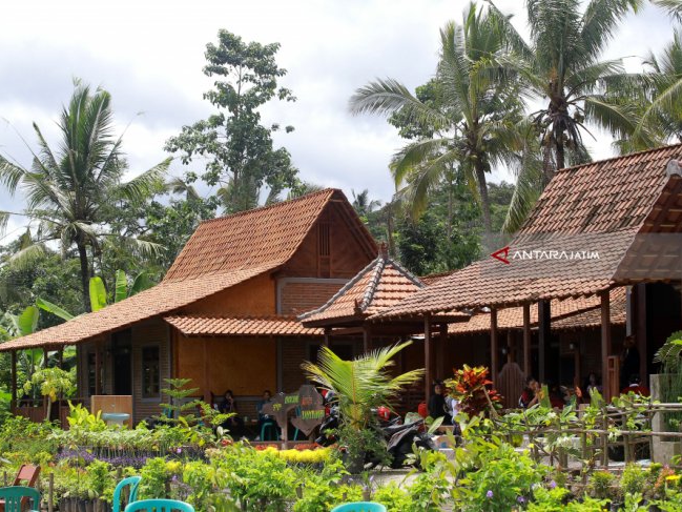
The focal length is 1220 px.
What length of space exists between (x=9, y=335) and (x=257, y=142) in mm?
11402

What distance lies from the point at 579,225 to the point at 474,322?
17.6 ft

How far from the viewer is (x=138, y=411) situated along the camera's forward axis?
29090mm

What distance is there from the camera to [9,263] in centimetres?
3646

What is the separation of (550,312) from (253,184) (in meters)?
22.1

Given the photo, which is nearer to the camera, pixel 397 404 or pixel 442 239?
pixel 397 404

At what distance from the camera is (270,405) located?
65.8 ft

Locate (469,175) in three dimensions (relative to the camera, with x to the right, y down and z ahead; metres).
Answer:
(3.44, -2.17, 32.70)

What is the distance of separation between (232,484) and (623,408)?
496 centimetres

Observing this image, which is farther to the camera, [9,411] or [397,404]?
[9,411]

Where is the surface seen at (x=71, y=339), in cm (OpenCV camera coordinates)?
(-588, 182, 2669)

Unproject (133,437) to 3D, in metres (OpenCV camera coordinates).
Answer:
(-2.64, 2.32, 15.56)

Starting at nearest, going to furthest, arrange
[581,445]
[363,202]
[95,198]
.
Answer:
[581,445] → [95,198] → [363,202]

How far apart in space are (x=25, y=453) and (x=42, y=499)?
3322 millimetres

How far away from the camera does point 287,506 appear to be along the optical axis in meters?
9.06

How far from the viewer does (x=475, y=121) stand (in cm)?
3176

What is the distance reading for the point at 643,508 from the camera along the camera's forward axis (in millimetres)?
7162

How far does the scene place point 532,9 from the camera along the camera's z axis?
29287 mm

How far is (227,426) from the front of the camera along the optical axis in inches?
1022

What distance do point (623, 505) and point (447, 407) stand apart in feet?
34.1

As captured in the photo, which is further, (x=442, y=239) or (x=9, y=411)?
(x=442, y=239)

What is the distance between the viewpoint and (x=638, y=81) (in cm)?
2951

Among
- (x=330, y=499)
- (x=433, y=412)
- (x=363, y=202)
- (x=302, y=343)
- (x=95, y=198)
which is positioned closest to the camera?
(x=330, y=499)
